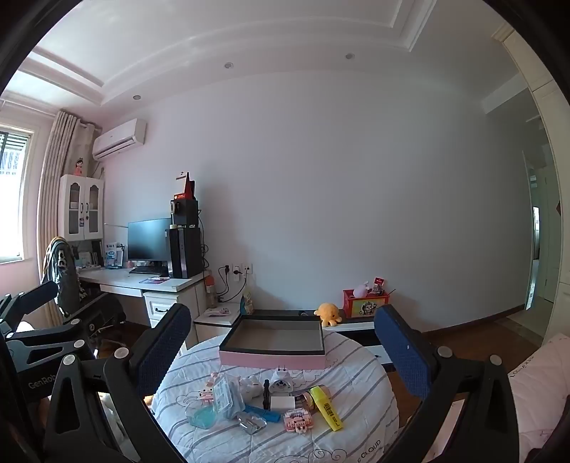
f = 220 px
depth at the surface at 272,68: 1.6 m
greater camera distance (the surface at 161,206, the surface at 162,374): the surface at 161,206
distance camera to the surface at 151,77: 1.4 m
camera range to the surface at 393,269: 1.6 m
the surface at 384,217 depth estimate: 1.6 m
